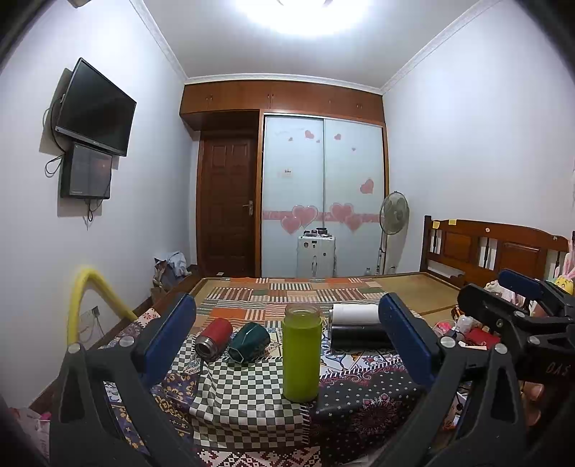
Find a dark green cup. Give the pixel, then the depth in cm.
(250, 342), 41.2cm
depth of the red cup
I'd say 42.0cm.
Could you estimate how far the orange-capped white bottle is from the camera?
I don't see the orange-capped white bottle anywhere in the frame.
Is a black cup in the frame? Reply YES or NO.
YES
